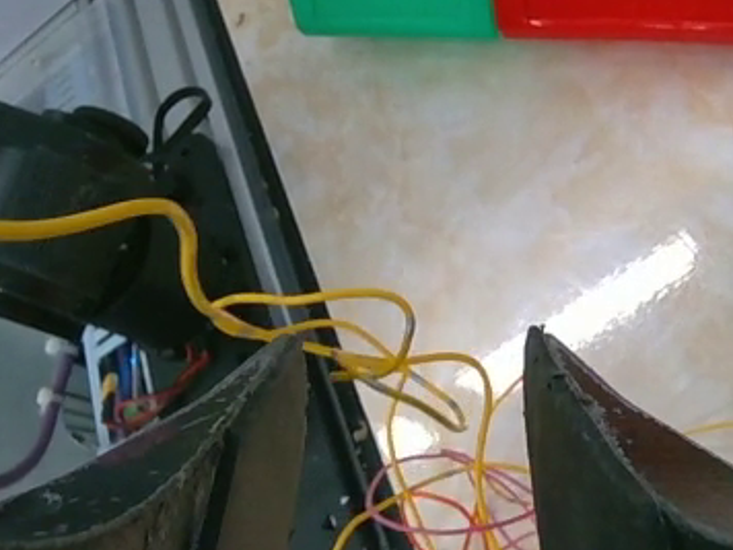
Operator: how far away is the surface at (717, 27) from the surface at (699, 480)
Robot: 25.4 centimetres
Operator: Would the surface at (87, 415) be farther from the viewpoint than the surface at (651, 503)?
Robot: yes
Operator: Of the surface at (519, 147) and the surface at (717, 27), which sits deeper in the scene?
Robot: the surface at (519, 147)
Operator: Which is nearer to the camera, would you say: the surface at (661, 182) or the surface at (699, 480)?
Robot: the surface at (699, 480)
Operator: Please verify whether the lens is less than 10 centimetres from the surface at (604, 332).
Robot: no
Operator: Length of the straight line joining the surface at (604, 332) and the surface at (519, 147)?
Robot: 9.7 centimetres
